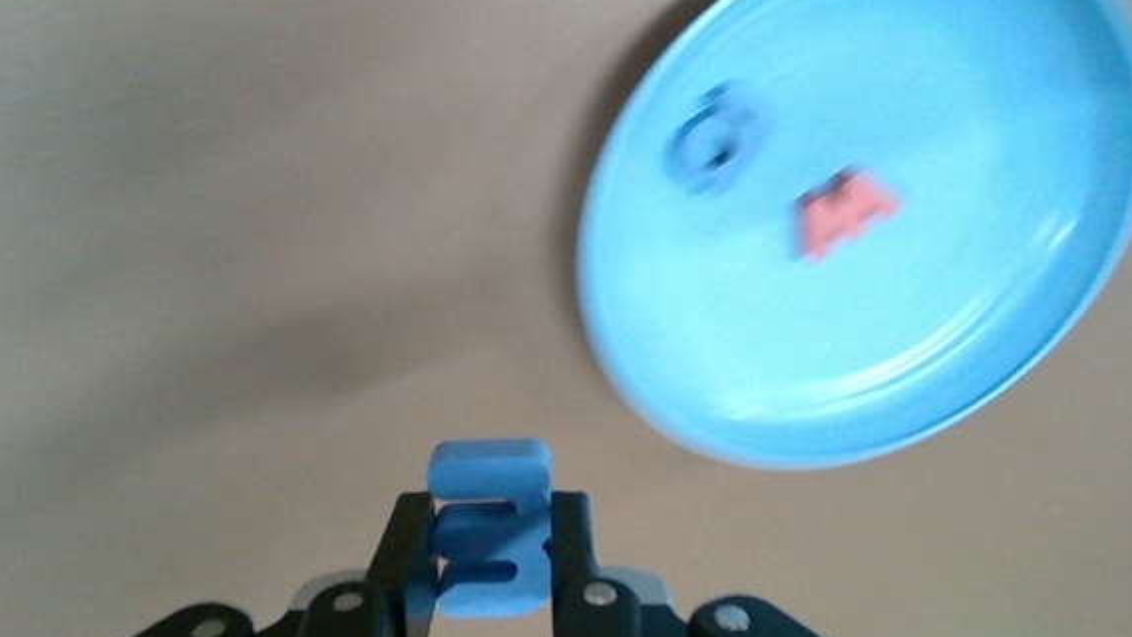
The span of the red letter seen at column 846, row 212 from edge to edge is 21 millimeters.
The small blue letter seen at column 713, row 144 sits 251 millimeters from the camera.
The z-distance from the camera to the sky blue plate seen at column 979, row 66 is 254 millimeters.
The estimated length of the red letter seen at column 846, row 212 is 33 millimeters.
